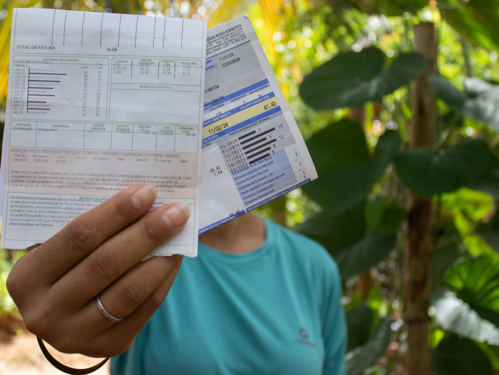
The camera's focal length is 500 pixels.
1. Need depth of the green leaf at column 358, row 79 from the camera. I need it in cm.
Approx. 109.1 centimeters.
